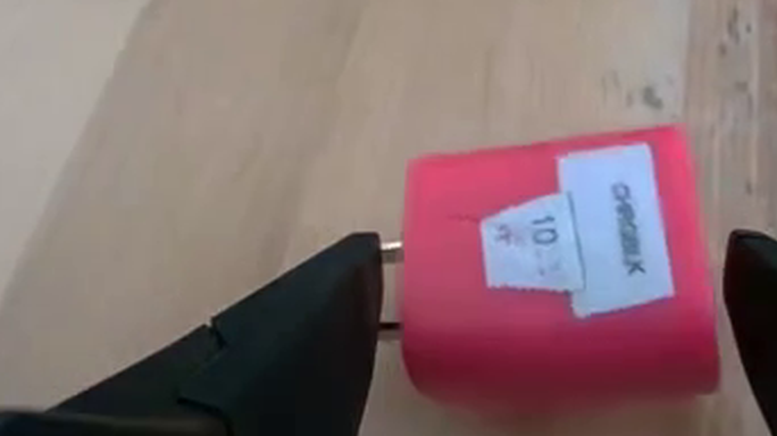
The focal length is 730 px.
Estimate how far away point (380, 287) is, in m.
0.104
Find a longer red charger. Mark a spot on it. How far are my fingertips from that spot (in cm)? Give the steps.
Where the fingertips would meet: pixel (553, 258), depth ≈ 10.9 cm
Longer red charger: pixel (560, 312), depth ≈ 9.1 cm
Forward = object depth - fingertip depth = 9.1 - 10.9 = -1.8 cm
Right of the fingertips ≈ -0.1 cm
Down from the fingertips ≈ 0.4 cm
Straight-line distance = √(forward² + right² + down²) = √((-1.8)² + (-0.1)² + 0.4²) = 1.8 cm
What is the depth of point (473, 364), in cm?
9.2
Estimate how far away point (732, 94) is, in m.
0.145
